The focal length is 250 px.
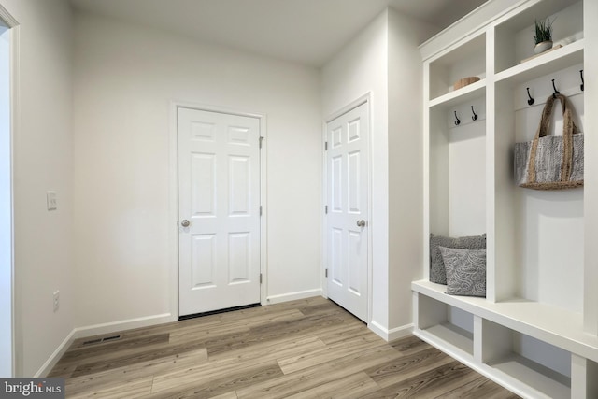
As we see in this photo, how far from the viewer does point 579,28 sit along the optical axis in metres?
1.50

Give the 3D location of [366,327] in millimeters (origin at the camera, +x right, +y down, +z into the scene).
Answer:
(610, 1153, 2268)

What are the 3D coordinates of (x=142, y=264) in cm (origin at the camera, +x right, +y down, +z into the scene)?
(-142, 59, 229)

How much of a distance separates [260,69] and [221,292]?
7.91 ft

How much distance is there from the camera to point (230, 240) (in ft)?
8.62

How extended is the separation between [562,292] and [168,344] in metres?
2.80

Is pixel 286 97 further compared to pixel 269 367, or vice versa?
pixel 286 97

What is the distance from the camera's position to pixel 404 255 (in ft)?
6.95

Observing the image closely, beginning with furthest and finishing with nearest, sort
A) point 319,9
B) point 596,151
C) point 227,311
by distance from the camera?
1. point 227,311
2. point 319,9
3. point 596,151

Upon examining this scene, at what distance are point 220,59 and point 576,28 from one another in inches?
107

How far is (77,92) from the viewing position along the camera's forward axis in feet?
6.91

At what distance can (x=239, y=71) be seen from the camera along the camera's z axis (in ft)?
8.71

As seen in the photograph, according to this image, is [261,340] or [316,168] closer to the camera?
[261,340]

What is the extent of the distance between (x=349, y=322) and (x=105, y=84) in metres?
3.05

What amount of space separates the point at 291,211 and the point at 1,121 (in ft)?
7.35

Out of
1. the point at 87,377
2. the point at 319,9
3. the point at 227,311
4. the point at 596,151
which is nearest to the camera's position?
the point at 596,151

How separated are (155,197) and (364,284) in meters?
2.10

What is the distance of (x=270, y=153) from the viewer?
2.79 m

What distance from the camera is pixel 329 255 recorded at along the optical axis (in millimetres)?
2902

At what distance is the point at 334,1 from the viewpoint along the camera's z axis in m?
2.02

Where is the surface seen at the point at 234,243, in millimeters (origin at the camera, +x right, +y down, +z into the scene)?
(-681, 461, 2641)

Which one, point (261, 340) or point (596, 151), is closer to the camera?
point (596, 151)

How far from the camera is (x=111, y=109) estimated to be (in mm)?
2197
